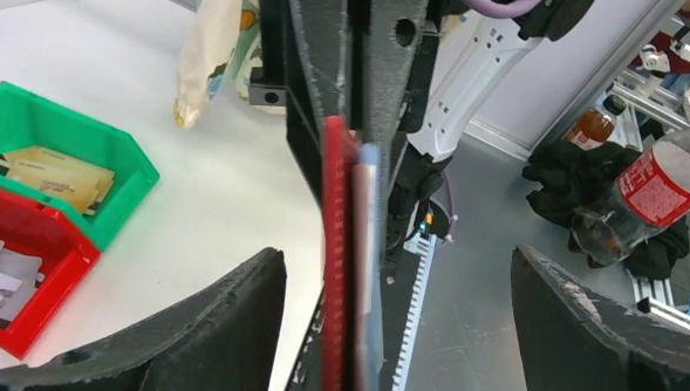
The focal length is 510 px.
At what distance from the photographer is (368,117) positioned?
170 mm

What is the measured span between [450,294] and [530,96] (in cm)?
42.8

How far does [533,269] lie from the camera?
0.115 m

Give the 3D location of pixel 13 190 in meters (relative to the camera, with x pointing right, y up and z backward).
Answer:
(-0.311, 0.005, -0.514)

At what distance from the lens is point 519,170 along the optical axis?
93.1 cm

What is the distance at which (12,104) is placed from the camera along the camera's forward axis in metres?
0.589

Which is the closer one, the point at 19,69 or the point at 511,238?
the point at 19,69

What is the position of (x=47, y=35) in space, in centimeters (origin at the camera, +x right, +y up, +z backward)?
(-41.2, 22.3, -75.1)

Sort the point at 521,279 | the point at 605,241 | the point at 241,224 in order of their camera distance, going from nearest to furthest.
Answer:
the point at 521,279
the point at 241,224
the point at 605,241

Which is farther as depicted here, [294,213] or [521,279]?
[294,213]

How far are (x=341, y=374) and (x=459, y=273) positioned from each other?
0.632 metres

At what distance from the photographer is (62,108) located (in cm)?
59.3

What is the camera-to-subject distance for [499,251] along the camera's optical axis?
78.4 centimetres

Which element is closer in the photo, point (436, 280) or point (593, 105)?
point (436, 280)

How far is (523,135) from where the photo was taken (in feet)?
3.156

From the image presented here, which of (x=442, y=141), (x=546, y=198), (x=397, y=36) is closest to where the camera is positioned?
(x=397, y=36)

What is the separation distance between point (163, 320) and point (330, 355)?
1.72 inches

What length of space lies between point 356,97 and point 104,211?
0.471m

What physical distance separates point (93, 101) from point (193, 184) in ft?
0.590

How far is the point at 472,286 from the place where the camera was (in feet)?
2.372

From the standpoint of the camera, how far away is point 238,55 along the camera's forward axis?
0.671m

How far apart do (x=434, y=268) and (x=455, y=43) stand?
12.34 inches

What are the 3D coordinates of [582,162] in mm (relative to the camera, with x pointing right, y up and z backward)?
(435, 61, -883)
